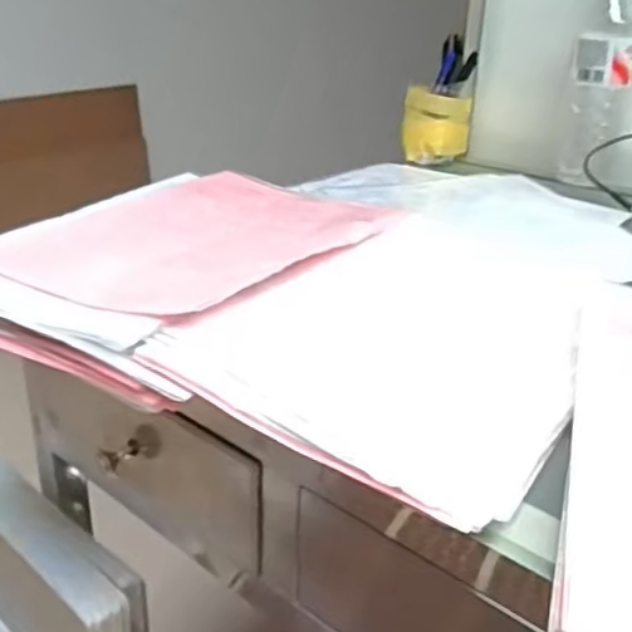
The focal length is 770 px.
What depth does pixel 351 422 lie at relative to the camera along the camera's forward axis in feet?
1.305

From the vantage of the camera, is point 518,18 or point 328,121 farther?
point 328,121

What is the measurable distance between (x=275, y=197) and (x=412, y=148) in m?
0.258

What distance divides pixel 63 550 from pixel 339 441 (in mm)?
338

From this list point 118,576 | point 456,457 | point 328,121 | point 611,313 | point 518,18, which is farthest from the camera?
point 328,121

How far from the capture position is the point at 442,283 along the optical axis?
21.67 inches

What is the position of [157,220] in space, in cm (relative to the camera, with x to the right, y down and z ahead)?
(-13.3, -8.0, 64.4)

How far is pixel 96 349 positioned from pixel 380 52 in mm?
2563

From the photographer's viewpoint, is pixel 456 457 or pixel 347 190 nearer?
pixel 456 457

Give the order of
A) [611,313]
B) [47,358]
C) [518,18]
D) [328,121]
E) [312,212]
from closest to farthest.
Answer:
[47,358], [611,313], [312,212], [518,18], [328,121]

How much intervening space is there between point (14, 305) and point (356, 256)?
0.236 m

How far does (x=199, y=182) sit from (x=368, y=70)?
7.338ft

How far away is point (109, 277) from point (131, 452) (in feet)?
0.406

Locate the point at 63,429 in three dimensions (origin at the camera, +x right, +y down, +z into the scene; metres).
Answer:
(-0.197, 0.088, 0.597)

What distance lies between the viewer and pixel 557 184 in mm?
870

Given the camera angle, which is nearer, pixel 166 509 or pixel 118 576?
pixel 166 509

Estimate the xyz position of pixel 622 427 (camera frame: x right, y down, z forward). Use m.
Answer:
(0.182, 0.067, 0.464)

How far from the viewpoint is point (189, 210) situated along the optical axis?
2.189 feet

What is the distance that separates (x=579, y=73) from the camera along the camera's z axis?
810 mm

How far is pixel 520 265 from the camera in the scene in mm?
599

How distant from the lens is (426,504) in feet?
1.112

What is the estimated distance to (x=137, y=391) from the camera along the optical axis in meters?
0.424

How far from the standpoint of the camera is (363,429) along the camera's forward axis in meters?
0.394
